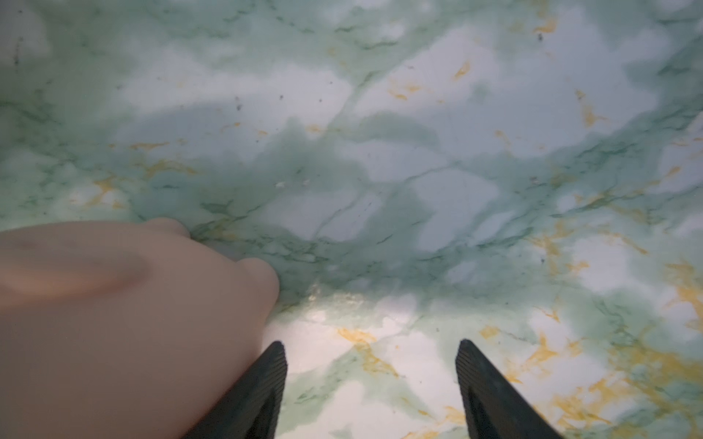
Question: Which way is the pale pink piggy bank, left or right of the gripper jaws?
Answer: left

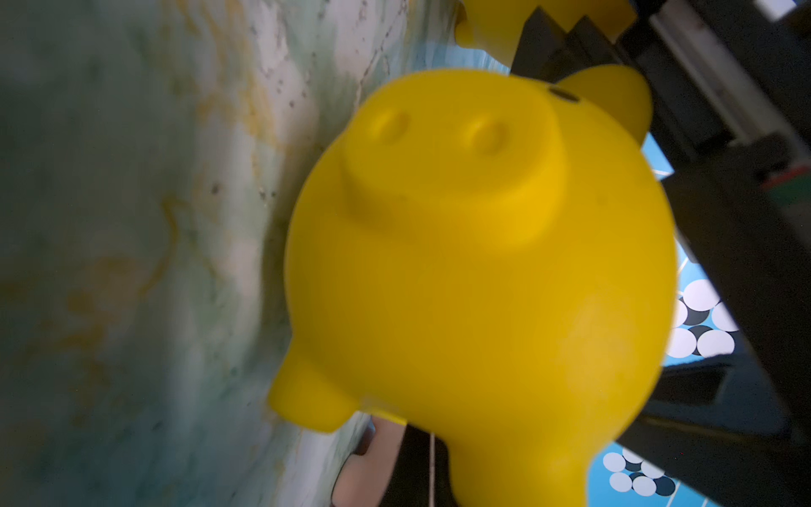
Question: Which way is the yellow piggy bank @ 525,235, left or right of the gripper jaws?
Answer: right

